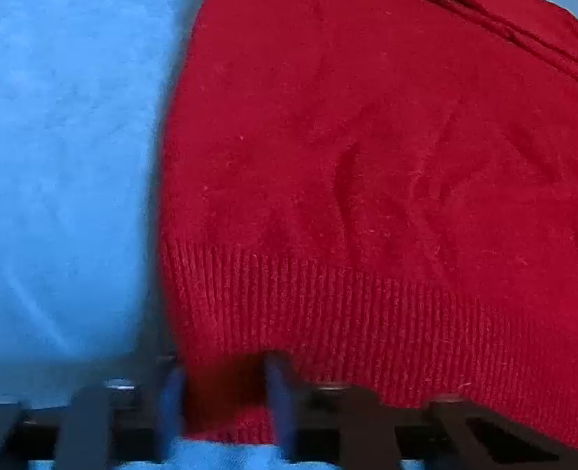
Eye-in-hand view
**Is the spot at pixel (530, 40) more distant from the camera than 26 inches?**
no

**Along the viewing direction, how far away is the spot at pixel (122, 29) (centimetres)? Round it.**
about 23 centimetres

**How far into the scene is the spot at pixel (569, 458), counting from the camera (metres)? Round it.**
about 0.07 metres

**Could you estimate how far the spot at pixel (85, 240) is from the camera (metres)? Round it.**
about 0.15 metres

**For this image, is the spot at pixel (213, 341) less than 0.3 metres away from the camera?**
yes

